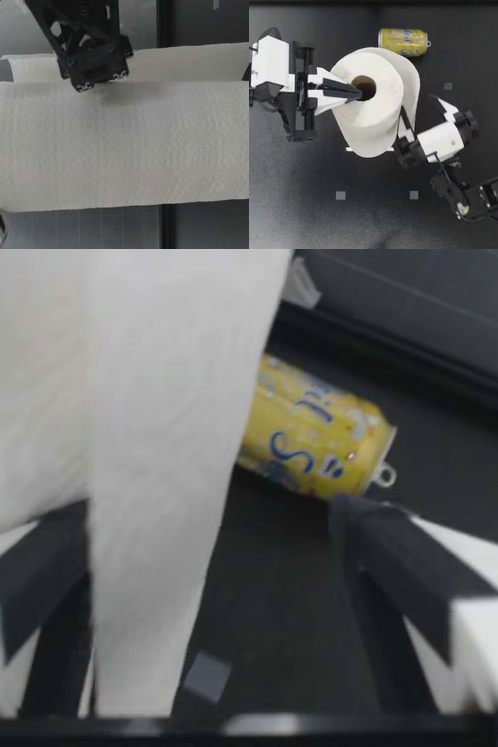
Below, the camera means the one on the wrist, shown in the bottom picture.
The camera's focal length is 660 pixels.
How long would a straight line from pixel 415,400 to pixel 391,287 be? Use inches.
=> I get 3.7 in.
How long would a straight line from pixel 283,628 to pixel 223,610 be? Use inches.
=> I get 1.3 in.
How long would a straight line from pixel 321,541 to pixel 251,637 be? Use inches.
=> I get 3.3 in.
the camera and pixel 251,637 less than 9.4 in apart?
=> no
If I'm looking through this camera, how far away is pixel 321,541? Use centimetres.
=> Estimated at 40.5 cm.
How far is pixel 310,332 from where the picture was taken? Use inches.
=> Maybe 21.5 in.
